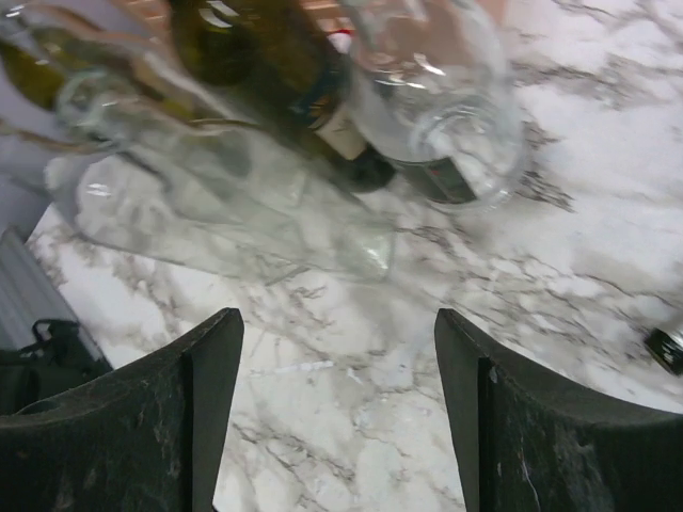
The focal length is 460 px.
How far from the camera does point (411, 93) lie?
0.24m

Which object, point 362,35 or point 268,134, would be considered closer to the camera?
point 362,35

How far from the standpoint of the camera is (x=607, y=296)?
30.5 cm

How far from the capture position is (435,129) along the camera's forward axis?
0.798 feet

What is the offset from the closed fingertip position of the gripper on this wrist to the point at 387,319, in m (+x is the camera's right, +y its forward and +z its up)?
(0.038, 0.225, -0.031)

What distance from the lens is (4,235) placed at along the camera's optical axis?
2.144 feet

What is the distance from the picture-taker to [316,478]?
373mm

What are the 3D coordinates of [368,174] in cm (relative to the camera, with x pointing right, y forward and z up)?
(2.2, 37.2, 6.5)

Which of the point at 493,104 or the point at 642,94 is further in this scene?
the point at 642,94

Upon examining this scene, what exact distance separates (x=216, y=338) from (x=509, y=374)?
73 millimetres

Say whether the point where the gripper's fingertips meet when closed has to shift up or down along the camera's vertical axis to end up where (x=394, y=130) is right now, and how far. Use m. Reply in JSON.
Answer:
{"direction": "up", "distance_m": 0.089}

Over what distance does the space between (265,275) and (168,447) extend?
35.0 cm

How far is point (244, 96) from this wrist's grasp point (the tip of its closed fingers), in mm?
163

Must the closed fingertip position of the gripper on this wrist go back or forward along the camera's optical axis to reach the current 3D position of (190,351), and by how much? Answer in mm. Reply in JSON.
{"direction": "back", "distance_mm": 44}

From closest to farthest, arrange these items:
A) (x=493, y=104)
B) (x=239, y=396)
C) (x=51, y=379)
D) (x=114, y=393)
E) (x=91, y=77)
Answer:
(x=114, y=393) → (x=91, y=77) → (x=493, y=104) → (x=239, y=396) → (x=51, y=379)

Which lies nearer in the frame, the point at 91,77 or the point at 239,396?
the point at 91,77

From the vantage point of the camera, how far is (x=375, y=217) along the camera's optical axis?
39.8 centimetres

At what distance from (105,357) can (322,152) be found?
1.188 feet

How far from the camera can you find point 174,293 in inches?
19.18

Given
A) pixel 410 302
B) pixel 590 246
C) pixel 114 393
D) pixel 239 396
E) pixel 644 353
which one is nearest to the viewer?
pixel 114 393

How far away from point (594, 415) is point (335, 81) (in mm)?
258

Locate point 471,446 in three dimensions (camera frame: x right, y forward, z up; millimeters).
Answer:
(30, 106, -44)

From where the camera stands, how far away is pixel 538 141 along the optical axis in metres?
0.35

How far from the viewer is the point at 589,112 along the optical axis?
1.100ft

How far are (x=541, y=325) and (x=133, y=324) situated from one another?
1.345 ft

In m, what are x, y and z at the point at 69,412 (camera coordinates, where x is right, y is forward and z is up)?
(-0.041, 0.070, -0.023)

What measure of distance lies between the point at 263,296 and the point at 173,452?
34.3 cm
